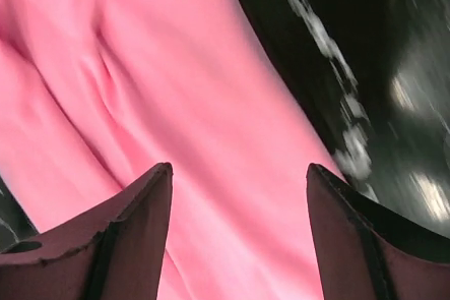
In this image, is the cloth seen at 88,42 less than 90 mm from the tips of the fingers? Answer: No
